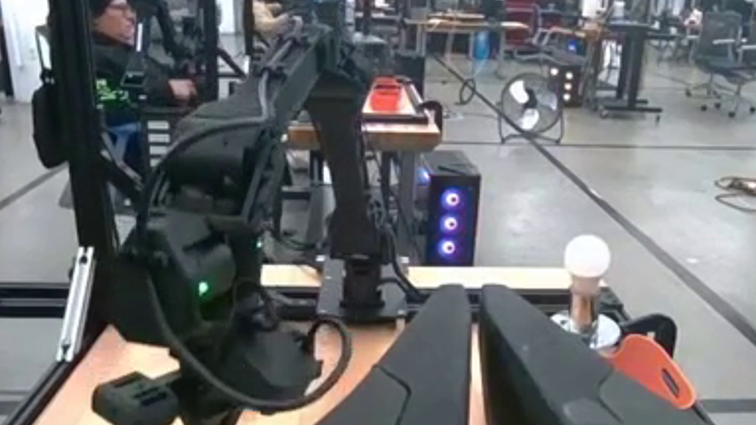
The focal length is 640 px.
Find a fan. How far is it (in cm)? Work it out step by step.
Position in the image: (528, 97)
Endpoints: (500, 107), (559, 107)
Span in the image = 559 − 500 = 59 px
Physical span ≈ 52.5 cm
Distance = focal length × physical span / span in the image = 640 × 52.5 / 59 = 569.5 cm
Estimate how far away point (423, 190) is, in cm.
319.5
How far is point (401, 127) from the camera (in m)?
2.282
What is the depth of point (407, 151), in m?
2.285
